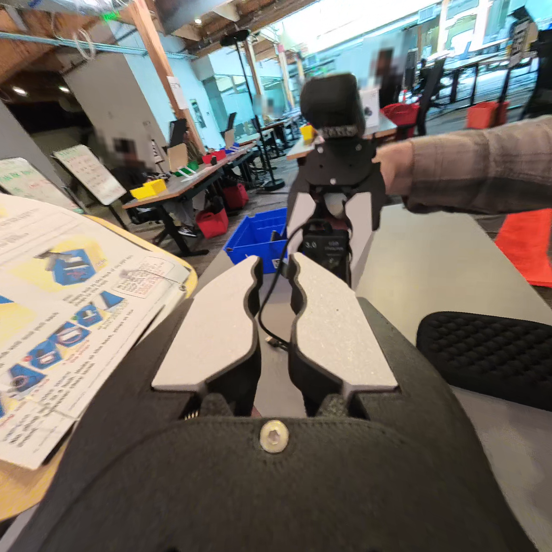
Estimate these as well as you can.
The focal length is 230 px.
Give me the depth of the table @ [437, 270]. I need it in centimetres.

48.3 centimetres.

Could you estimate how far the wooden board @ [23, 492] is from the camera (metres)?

0.190 metres.

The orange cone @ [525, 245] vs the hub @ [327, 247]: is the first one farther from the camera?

Yep.

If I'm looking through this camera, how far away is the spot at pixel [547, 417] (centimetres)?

26.4 centimetres.

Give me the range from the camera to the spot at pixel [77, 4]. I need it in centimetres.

275.1 centimetres.

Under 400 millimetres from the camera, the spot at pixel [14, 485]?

Yep.

